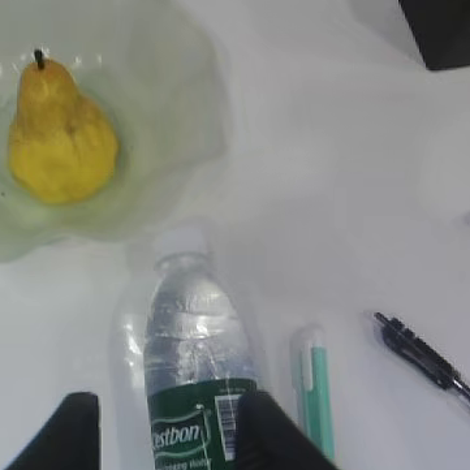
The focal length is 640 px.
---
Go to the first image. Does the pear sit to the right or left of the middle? left
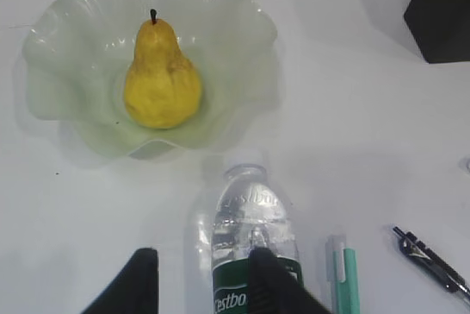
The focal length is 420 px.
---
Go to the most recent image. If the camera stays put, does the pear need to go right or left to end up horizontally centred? right
